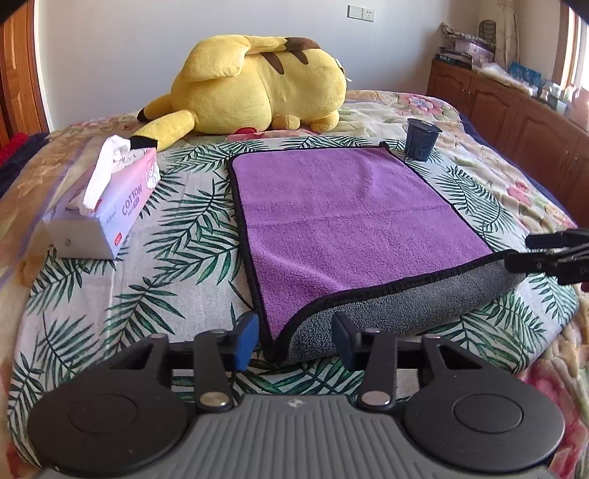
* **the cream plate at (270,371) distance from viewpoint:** can't see any cream plate
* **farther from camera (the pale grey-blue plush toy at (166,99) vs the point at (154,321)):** pale grey-blue plush toy not visible
* **the point at (447,267) depth (from camera):** 25.2 cm
* **Euclidean distance the point at (205,108) to the big yellow plush toy at (253,86):** 10.7 cm
